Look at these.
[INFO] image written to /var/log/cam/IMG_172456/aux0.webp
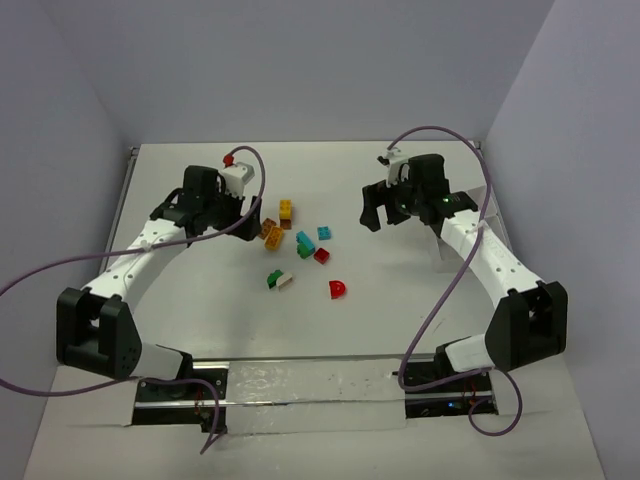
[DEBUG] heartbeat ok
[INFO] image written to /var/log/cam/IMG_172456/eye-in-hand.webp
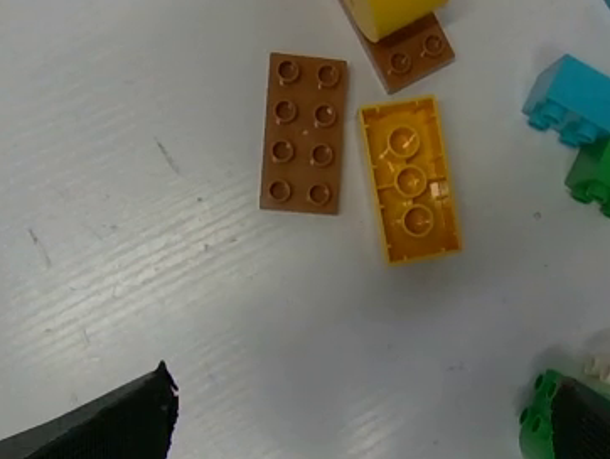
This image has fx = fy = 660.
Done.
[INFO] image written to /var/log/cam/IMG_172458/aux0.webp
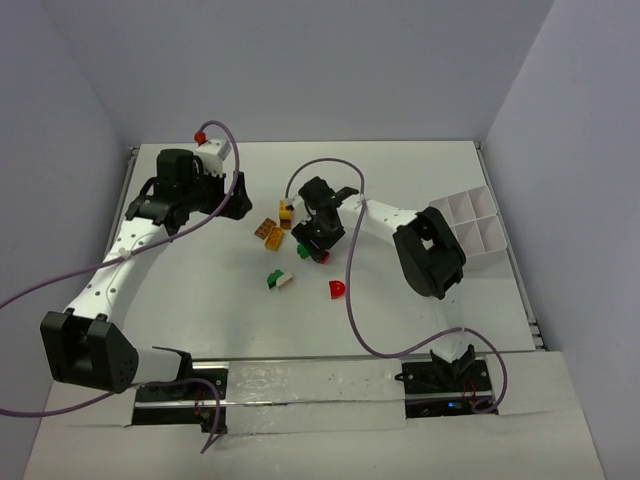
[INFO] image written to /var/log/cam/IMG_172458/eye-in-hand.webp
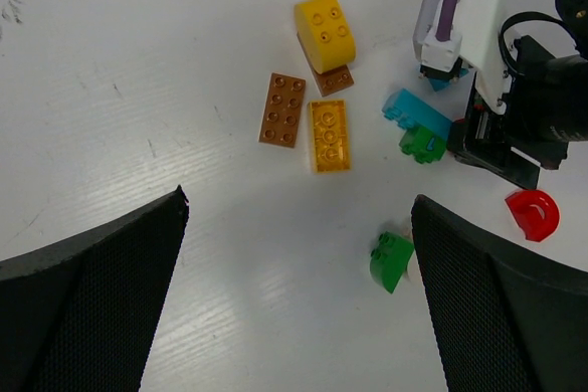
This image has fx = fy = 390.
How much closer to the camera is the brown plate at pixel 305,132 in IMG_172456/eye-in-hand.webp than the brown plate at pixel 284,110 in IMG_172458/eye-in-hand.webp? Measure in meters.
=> 0.083 meters.
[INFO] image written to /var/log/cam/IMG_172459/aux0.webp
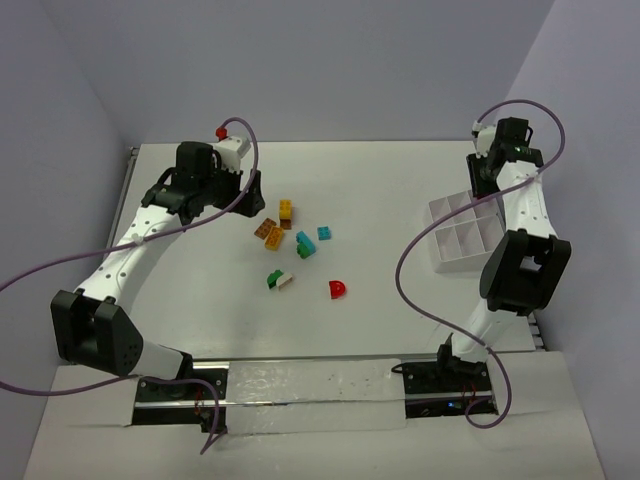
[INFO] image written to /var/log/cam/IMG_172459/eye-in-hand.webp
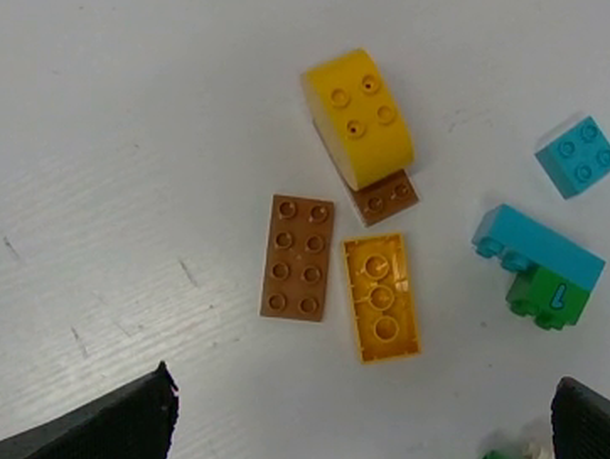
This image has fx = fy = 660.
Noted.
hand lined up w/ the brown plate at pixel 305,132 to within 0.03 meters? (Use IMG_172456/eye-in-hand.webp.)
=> No.
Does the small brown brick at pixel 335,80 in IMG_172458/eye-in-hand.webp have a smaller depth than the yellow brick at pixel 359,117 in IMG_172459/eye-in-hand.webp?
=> No.
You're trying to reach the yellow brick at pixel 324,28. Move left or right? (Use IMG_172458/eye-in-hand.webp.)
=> Right.
